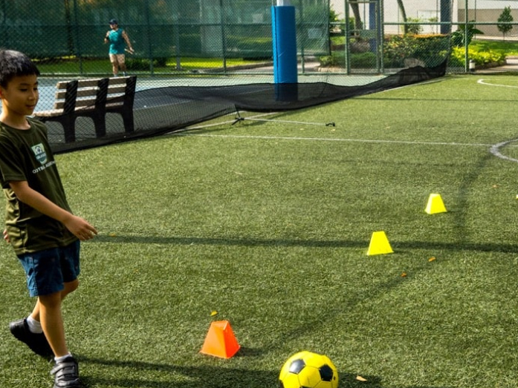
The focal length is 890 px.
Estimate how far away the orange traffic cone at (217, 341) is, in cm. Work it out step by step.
Endpoints: (201, 347), (239, 347)
Physical size: about 20.8 cm
Size in the image = 239 - 201 = 38 px
Distance = focal length * physical size / size in the image = 890 * 20.8 / 38 = 487.2 cm
